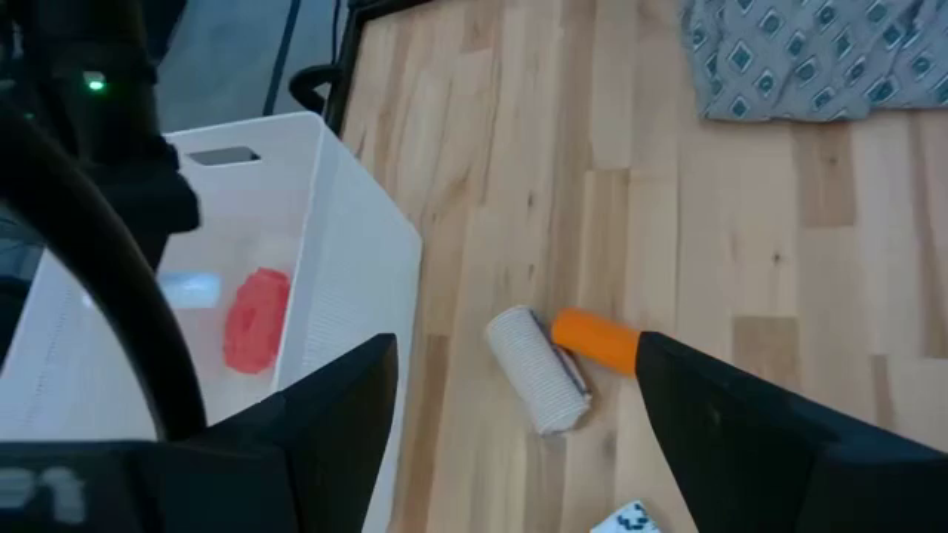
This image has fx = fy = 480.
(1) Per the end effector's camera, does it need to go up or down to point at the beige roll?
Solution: Down.
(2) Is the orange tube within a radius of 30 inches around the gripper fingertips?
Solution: Yes.
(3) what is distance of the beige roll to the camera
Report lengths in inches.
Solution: About 16.3 inches.
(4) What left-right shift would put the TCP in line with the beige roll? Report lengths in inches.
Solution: 1.7 inches to the right.
